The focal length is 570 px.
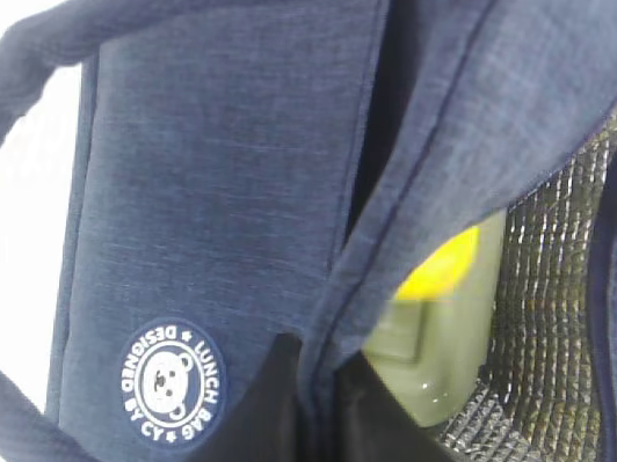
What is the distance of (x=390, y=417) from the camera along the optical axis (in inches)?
3.39

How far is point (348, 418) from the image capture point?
0.085m

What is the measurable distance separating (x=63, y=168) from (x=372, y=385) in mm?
195

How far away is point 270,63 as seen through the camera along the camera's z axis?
0.452 ft

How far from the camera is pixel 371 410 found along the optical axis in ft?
0.287

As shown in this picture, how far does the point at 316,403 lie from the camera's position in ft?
0.302

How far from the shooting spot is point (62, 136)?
0.799ft

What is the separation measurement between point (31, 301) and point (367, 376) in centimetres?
18.5

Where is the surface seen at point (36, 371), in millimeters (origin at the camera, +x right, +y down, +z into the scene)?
(-112, 58, 236)

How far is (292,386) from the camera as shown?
94 millimetres

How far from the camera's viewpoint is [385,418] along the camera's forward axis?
0.086 metres

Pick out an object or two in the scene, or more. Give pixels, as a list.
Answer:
- lunch box (444, 343)

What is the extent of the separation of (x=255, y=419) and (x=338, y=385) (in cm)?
1.7

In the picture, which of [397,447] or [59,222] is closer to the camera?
[397,447]

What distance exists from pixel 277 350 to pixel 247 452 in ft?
0.115

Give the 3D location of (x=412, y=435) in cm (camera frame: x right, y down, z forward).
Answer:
(1.5, 2.9, 8.1)
